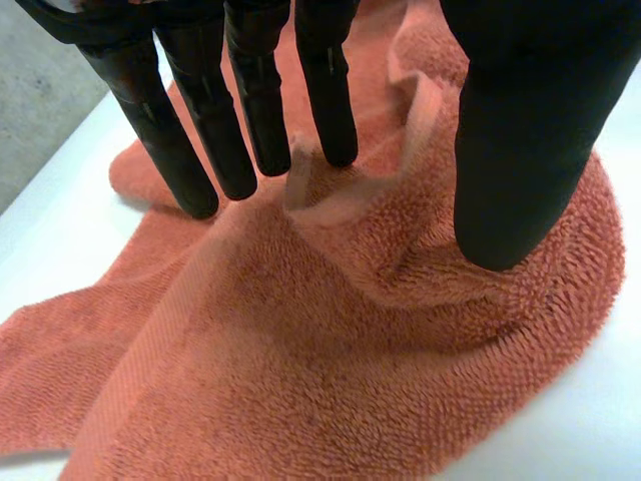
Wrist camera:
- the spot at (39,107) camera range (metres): 0.612
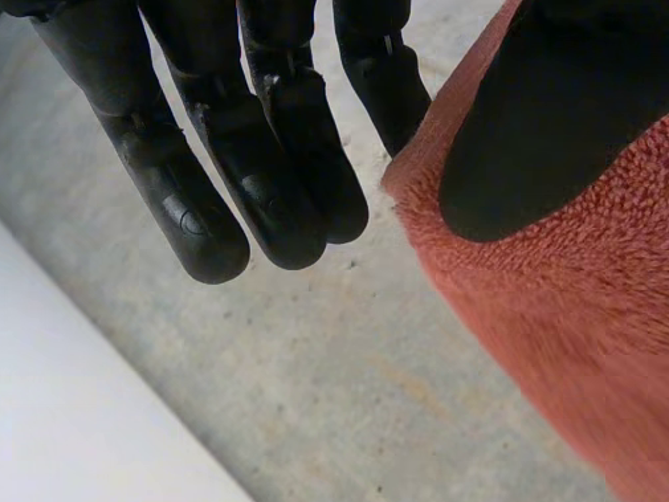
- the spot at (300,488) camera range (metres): 0.572
